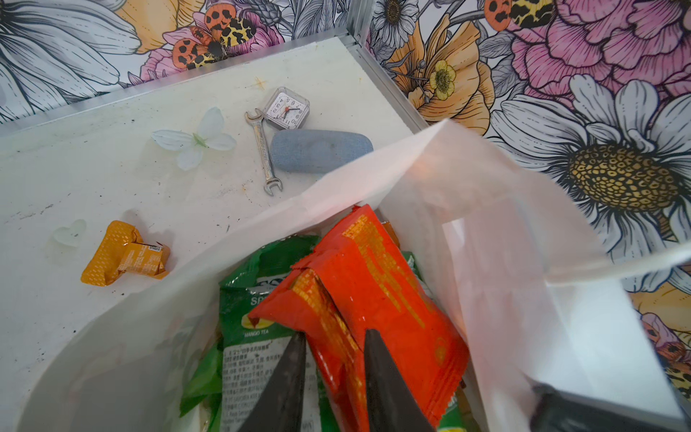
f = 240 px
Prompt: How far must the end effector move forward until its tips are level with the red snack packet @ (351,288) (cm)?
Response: 1.8 cm

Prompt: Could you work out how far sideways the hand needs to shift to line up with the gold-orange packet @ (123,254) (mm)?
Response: left 249 mm

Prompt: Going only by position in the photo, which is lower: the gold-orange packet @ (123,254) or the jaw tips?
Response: the jaw tips

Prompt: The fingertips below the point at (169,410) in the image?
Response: no

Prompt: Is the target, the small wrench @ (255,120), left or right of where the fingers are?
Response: left

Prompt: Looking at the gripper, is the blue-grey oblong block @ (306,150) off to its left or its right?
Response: left

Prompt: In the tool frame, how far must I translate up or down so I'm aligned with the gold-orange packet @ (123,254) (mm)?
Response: down 87 mm

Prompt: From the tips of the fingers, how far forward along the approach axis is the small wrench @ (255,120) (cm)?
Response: 35.9 cm

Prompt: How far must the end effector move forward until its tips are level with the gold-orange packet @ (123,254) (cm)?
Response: 17.5 cm

